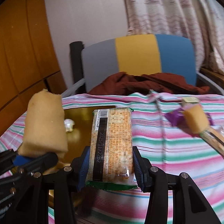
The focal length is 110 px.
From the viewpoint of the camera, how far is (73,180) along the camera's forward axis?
6.4 centimetres

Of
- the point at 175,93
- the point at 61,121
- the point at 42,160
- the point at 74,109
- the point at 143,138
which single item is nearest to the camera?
the point at 42,160

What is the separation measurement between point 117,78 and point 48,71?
3.399ft

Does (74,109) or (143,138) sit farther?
(74,109)

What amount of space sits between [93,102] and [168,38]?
91.2 cm

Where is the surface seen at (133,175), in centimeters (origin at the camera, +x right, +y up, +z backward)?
(2.1, -6.1, -8.8)

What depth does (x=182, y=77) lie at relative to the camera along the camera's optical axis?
18.93 inches

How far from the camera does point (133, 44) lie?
2.641 feet

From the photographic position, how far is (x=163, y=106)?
336 millimetres

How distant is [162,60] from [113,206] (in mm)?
1002

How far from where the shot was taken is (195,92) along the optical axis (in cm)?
40.5

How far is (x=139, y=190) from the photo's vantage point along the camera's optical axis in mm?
140

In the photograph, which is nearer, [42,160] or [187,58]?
[42,160]

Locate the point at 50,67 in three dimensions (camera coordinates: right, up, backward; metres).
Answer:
(-0.804, 0.611, -1.140)

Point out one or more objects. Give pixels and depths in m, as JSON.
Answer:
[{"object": "purple wrapper", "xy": [173, 117], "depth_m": 0.257}, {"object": "striped worktop", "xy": [188, 155], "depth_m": 0.172}, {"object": "cracker pack", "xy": [111, 143], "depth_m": 0.111}]

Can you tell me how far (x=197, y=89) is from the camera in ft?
1.302

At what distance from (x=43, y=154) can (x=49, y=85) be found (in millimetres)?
1340

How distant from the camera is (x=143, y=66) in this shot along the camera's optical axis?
84.8 centimetres
